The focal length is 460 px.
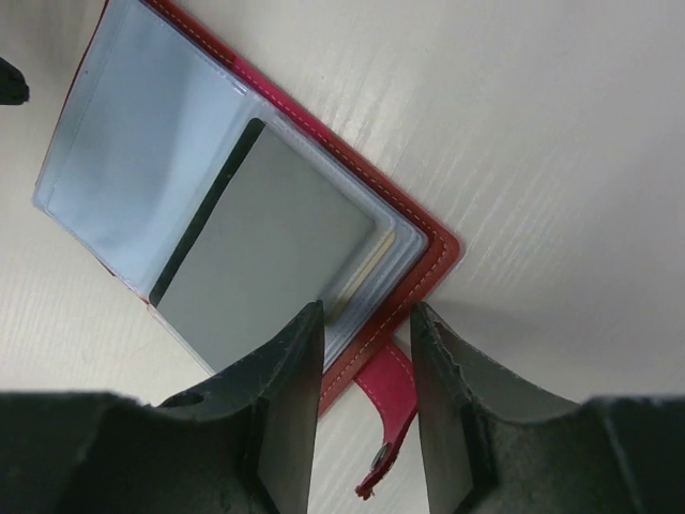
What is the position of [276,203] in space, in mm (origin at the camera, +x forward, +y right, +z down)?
(154, -21, -17)

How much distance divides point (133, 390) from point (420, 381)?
15.0 cm

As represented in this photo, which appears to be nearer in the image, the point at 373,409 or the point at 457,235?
the point at 457,235

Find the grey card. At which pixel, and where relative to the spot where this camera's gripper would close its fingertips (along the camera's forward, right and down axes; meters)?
(262, 246), offset (0.009, -0.035, -0.021)

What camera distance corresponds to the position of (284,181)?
0.498 feet

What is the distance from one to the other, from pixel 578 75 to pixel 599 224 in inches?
1.62

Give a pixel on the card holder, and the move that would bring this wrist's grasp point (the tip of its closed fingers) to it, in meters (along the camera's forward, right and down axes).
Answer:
[423, 240], offset (-0.008, 0.017, -0.022)

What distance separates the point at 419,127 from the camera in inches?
5.55

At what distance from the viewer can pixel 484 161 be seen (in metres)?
0.14

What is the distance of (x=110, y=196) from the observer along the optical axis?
183mm

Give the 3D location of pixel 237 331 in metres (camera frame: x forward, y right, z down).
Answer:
(0.169, -0.038, 0.027)

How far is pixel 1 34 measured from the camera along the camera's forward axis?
0.675 feet

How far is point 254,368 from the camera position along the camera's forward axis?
9.1 centimetres

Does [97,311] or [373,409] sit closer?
[373,409]

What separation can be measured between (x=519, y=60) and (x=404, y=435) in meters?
0.12

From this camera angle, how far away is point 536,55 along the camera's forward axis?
0.12 m

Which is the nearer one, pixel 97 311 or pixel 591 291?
pixel 591 291

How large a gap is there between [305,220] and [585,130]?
87 mm

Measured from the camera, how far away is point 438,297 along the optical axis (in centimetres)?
14.8
